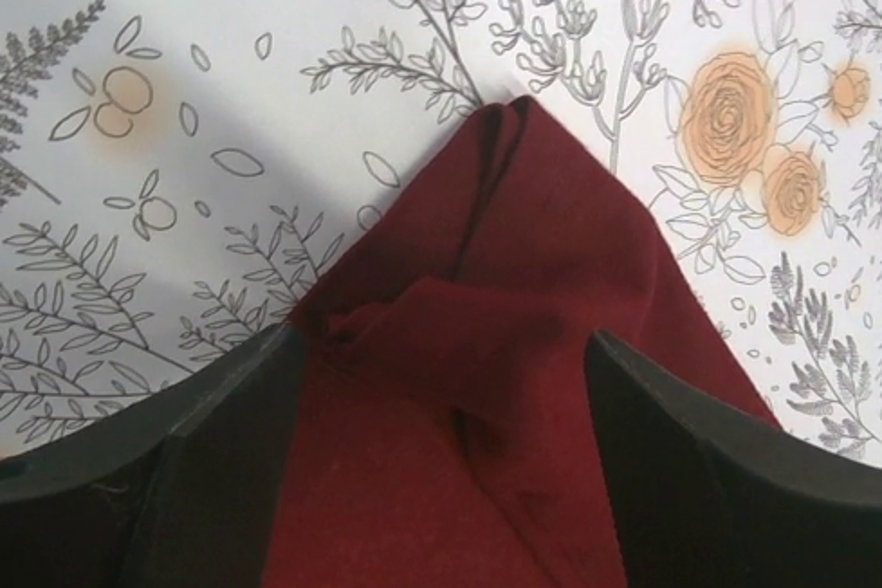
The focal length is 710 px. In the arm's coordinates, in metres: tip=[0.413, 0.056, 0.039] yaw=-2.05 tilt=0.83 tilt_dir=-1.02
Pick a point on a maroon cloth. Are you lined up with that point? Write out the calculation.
Maroon cloth: at (444, 551)
Going straight down, the gripper lands at: (411, 329)
Offset right in the image ≈ 0.014 m
Offset up in the image ≈ -0.066 m
Image right, in the arm's axes = (cos(yaw), sin(yaw)) = (cos(-2.05), sin(-2.05)) = (-0.461, -0.887)
Image up, in the arm's axes = (-sin(yaw), cos(yaw)) = (0.887, -0.461)
Move = offset right × image right + offset up × image up = 0.014 × (-0.461, -0.887) + (-0.066) × (0.887, -0.461) = (-0.065, 0.018) m
New position = tip + move = (0.413, 0.056) + (-0.065, 0.018) = (0.348, 0.074) m
Length of the move = √((-0.065)² + 0.018²) = 0.067 m
Lined up (within 0.02 m)? 0.067 ≥ 0.02, so no
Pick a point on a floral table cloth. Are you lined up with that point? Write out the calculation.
Floral table cloth: at (179, 44)
Going straight down, the gripper lands at: (411, 329)
Offset right in the image ≈ -0.045 m
Offset up in the image ≈ 0.061 m
Image right, in the arm's axes = (cos(yaw), sin(yaw)) = (cos(-2.05), sin(-2.05)) = (-0.461, -0.887)
Image up, in the arm's axes = (-sin(yaw), cos(yaw)) = (0.887, -0.461)
Move = offset right × image right + offset up × image up = -0.045 × (-0.461, -0.887) + 0.061 × (0.887, -0.461) = (0.075, 0.012) m
New position = tip + move = (0.413, 0.056) + (0.075, 0.012) = (0.488, 0.068) m
Length of the move = √(0.075² + 0.012²) = 0.076 m
Lined up (within 0.02 m)? 0.076 ≥ 0.02, so no
